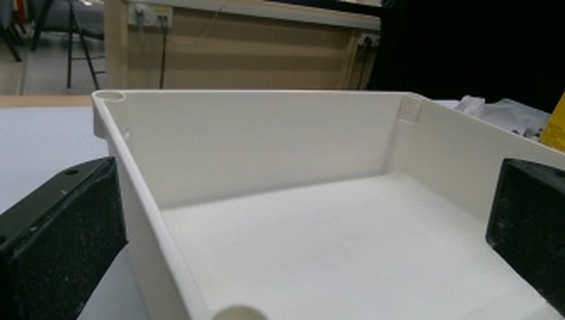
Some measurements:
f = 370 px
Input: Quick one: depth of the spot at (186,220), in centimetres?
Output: The spot at (186,220) sits about 25.6 cm away.
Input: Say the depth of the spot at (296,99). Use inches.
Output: I'd estimate 11.4 in.
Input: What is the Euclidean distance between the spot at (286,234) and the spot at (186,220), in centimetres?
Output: 7.1 cm or so.
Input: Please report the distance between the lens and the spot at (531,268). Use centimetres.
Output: I'd say 8.7 cm.
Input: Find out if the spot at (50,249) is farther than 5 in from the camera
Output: No.
